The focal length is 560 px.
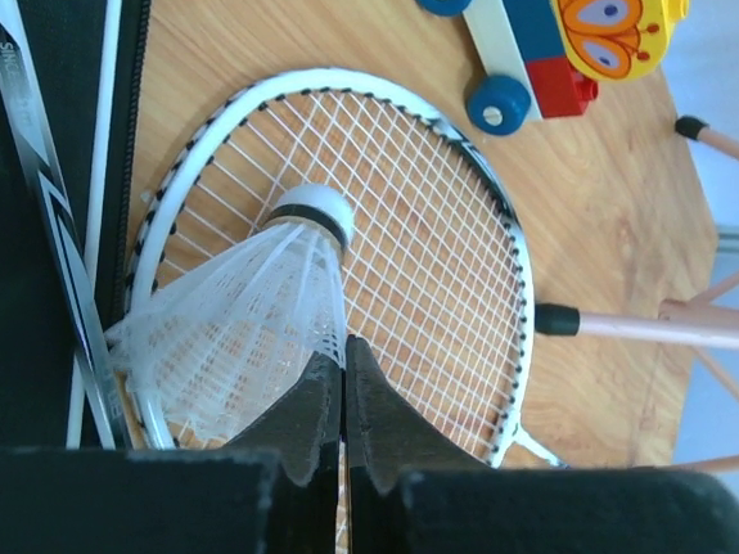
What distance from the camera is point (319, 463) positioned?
7.3 cm

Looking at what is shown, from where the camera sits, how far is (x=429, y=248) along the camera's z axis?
0.824ft

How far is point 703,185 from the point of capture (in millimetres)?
680

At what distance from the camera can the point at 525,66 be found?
0.245 m

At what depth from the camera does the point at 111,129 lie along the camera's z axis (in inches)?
5.13

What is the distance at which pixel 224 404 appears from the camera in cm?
14.3

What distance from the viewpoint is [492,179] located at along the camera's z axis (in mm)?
273

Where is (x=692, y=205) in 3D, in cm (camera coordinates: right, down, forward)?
(35.5, -7.9, 62.2)

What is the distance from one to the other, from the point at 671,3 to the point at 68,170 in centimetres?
21.0

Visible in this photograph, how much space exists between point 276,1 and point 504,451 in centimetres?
25.3

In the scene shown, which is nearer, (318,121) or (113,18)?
(113,18)

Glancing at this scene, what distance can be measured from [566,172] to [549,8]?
15.6 cm

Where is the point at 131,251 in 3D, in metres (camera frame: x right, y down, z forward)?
(-0.065, -0.007, 0.148)

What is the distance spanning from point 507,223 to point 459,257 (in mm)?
43

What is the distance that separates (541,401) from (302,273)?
0.276 m

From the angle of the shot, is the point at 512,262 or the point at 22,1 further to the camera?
the point at 512,262

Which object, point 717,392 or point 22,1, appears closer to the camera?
point 22,1

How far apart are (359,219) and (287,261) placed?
0.075 metres

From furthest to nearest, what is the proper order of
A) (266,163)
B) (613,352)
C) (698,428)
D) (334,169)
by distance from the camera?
(698,428), (613,352), (334,169), (266,163)

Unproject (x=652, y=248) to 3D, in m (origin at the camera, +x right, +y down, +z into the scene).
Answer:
(0.263, -0.026, 0.526)

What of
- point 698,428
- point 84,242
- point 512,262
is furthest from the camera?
point 698,428

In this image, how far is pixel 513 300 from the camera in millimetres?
314

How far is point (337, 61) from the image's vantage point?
199 millimetres
